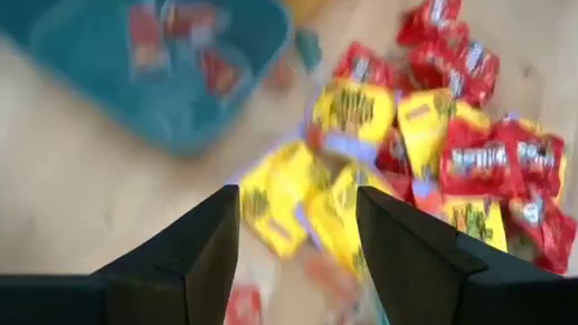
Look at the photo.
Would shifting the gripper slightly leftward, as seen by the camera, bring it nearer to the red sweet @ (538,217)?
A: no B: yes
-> A
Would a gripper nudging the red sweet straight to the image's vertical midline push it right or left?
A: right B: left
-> B
